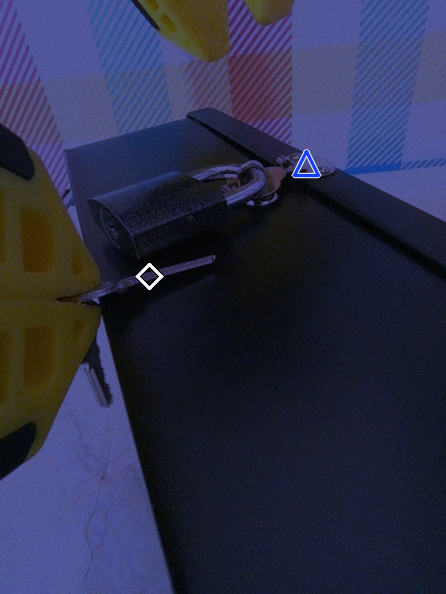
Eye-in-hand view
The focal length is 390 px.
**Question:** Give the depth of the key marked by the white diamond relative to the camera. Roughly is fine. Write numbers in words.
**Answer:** Nine centimetres

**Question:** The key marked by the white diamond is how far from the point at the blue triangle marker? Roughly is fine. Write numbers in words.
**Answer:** Seven centimetres

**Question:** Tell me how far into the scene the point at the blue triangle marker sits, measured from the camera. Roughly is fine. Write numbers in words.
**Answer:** Thirteen centimetres

